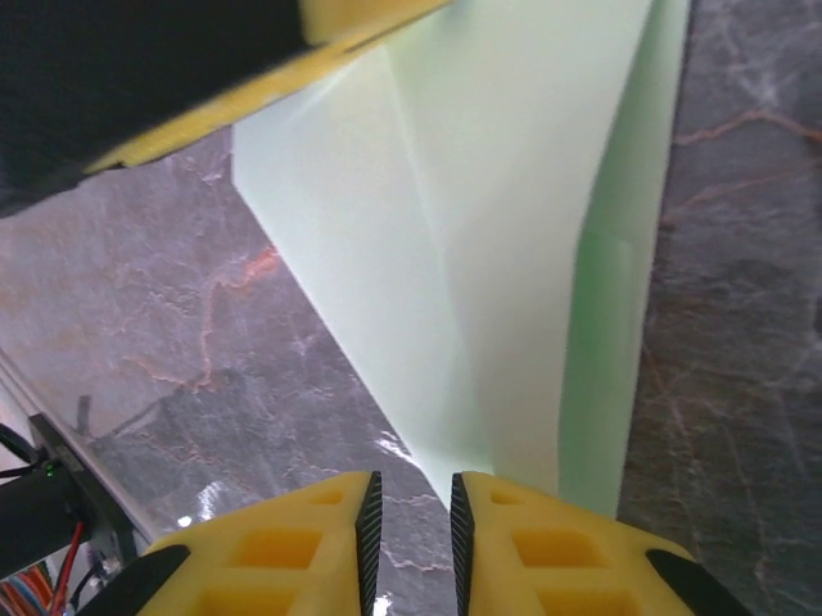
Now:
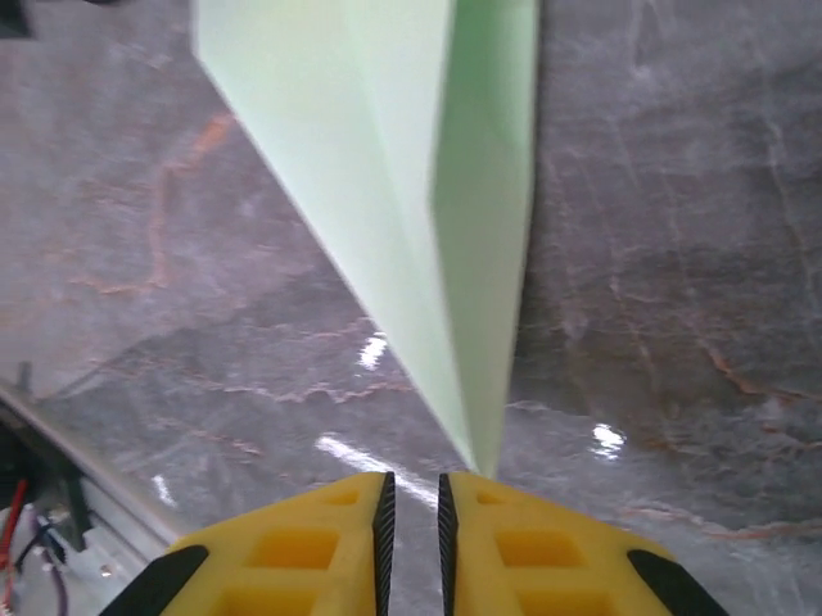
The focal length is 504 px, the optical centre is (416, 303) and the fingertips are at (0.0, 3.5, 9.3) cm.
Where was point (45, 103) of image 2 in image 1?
[102, 191]
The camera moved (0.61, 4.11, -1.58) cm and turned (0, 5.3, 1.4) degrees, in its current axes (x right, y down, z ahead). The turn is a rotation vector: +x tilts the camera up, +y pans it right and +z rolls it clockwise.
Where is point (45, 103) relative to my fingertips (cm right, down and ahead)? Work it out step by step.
In image 1: (102, 191)
Lens distortion: small
Corrected for the turn = (102, 191) rotated by (0, -5.3, -1.4) degrees = (30, 192)
Disparity in y = 192 - 103 = 89 px
Pixels from centre = 192 - 303 = -111 px
Depth = (focal length * move down - pixels from centre * move ahead) / disparity = (504 * 4.11 - (-111) * (-1.58)) / 89 = (2071.44 - 175.38) / 89 = 1896.06 / 89 = 21.3 cm
Right of the camera ~ -15.9 cm
Down from the camera ~ -8.6 cm
Offset = (right, down, depth) - fingertips = (-15.9, -8.6, 21.3) - (0.0, 3.5, 9.3) = (-15.9, -12.1, 12.0) cm
If I closed now, would that point be between the fingertips? no
